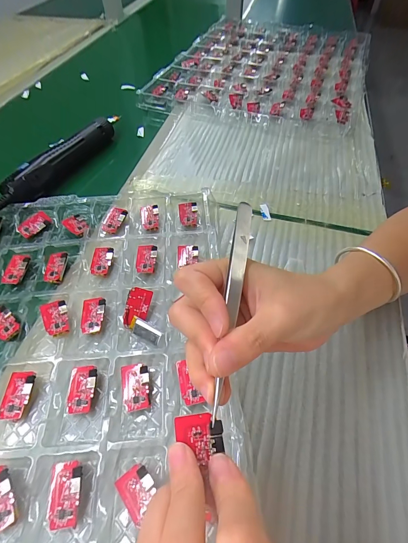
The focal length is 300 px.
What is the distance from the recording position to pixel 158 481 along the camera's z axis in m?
0.200

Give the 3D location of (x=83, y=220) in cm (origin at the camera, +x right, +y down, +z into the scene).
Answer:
(-14.3, -6.0, 35.5)

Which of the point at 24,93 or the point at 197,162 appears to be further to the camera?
the point at 24,93

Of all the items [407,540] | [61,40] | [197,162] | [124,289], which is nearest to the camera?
[407,540]

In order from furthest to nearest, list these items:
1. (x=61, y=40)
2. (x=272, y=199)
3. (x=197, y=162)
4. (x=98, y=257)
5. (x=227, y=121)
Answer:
(x=61, y=40)
(x=227, y=121)
(x=197, y=162)
(x=272, y=199)
(x=98, y=257)

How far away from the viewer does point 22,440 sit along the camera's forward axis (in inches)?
8.80

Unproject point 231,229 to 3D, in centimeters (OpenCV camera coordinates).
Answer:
(3.3, -4.9, 35.6)

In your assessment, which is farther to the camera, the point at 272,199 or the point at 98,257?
the point at 272,199

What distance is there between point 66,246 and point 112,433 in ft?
0.663

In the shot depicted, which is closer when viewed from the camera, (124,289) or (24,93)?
(124,289)

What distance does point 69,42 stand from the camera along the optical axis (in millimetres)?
766

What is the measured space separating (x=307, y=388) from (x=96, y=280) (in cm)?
22.2

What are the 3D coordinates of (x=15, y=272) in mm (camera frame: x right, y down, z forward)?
(-196, 2, 312)

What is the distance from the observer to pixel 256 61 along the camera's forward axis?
637 mm

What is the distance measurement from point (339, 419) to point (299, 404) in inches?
1.26

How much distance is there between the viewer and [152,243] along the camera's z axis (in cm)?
33.0

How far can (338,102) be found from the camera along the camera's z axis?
0.530 metres

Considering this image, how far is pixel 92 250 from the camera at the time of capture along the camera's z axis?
32.7 centimetres

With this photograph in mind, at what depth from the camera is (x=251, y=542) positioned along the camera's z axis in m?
0.097

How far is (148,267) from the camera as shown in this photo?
12.15 inches

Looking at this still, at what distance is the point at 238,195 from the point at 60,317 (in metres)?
0.253

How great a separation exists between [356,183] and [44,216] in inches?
15.84

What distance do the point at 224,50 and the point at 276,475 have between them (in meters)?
0.800
